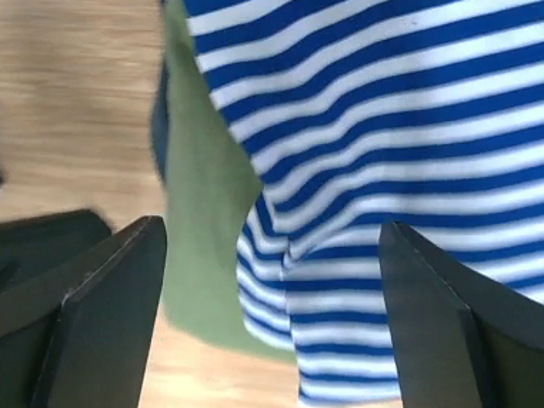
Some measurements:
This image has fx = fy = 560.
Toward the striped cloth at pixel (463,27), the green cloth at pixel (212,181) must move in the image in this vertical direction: up.
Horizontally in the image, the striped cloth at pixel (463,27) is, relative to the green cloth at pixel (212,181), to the right.
